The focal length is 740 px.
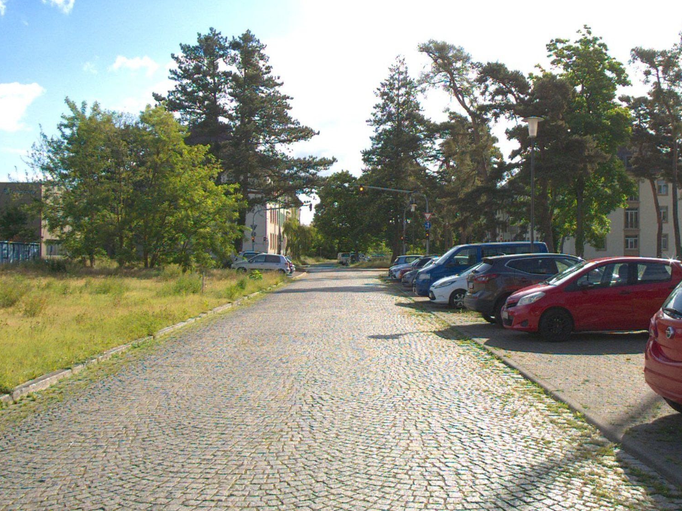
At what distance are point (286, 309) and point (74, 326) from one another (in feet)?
23.6

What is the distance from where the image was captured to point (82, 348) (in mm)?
11845

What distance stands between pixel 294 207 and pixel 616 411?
59.2m

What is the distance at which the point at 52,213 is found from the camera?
45737mm

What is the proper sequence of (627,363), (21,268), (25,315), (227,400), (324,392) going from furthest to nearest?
(21,268)
(25,315)
(627,363)
(324,392)
(227,400)

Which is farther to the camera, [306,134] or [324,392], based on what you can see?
[306,134]

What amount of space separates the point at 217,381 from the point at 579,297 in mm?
7268

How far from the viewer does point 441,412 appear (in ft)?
24.0

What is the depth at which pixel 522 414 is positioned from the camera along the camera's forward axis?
7.34 m

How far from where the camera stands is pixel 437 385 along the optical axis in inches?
349

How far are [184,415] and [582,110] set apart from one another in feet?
191

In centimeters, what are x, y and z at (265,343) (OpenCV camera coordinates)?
(-133, 150, 1335)

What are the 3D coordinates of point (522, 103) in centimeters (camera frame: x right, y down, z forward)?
(1195, -957, 4820)

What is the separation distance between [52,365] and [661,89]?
71817 millimetres

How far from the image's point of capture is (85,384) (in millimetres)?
9686

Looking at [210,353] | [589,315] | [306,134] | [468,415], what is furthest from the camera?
[306,134]

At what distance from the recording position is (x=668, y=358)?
6787 mm

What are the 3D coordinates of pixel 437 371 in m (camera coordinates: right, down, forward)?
(1.29, 1.48, 9.80)

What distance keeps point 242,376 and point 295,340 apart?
3.99 metres

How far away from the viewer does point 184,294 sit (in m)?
22.9

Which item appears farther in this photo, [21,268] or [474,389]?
[21,268]

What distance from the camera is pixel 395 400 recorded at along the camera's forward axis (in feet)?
25.7

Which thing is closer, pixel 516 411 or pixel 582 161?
pixel 516 411
